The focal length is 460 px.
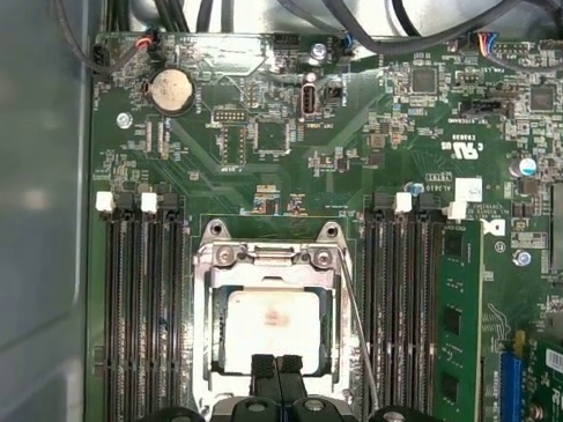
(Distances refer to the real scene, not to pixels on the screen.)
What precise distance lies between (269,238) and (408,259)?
6.7 cm

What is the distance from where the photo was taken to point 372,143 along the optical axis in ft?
0.73

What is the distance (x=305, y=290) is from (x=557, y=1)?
18.7 centimetres

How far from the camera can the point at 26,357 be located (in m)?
0.17

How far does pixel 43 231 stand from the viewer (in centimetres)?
17.8

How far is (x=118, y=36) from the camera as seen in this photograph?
218 millimetres

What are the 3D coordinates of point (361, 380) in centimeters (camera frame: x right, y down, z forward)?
(3.8, 8.2, 22.5)

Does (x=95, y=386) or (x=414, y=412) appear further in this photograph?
(x=95, y=386)

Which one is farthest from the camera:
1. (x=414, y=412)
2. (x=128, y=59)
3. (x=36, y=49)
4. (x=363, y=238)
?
(x=363, y=238)

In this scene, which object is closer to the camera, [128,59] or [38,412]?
[38,412]

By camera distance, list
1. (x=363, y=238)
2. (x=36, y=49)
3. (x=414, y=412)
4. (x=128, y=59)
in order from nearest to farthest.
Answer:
(x=414, y=412) → (x=36, y=49) → (x=128, y=59) → (x=363, y=238)

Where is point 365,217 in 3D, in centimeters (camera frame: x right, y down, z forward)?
(4.0, 0.3, 22.4)

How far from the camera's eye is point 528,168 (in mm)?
221

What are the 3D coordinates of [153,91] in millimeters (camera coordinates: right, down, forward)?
(-61, -57, 214)

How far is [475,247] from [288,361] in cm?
9.6

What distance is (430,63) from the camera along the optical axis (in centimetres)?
22.7

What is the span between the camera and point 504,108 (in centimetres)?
22.8

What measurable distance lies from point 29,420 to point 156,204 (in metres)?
0.10

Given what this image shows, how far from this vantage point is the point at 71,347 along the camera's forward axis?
20.9 centimetres

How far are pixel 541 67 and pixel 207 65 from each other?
0.532 feet

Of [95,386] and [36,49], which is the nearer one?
[36,49]

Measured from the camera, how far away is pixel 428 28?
239mm

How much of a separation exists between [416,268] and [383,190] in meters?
0.04
